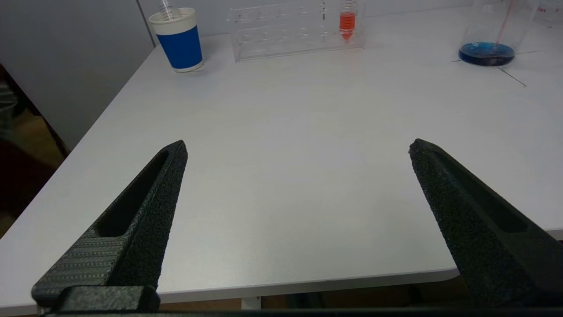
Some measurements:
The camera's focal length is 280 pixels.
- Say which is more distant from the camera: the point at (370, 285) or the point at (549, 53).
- the point at (549, 53)
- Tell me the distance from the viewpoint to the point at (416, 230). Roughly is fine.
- approx. 23 cm
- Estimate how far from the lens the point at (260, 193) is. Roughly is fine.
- approx. 28 cm
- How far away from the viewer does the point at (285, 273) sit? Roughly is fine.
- approx. 22 cm
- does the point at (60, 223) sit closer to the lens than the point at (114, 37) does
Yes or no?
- yes
